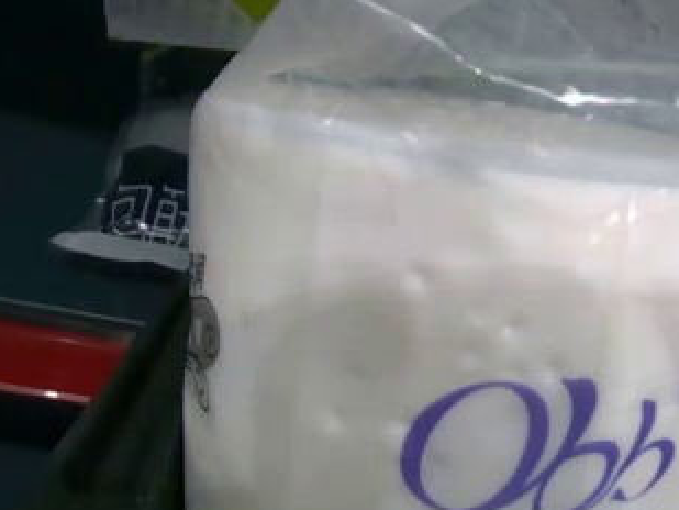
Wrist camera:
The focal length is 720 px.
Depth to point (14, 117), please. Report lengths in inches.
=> 16.6
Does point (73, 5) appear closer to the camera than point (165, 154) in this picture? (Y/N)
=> N.
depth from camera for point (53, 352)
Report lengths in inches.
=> 13.8
